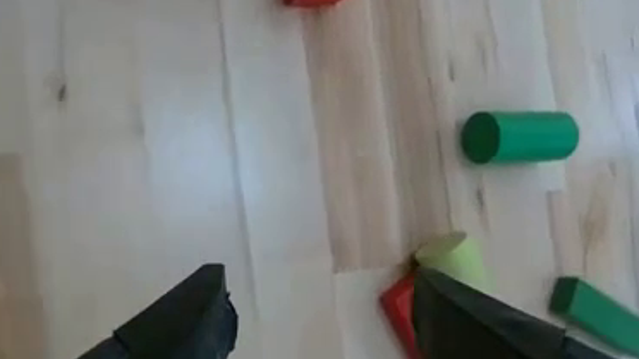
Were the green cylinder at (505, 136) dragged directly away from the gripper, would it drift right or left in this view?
right
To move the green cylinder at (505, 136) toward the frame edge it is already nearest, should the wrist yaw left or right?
left
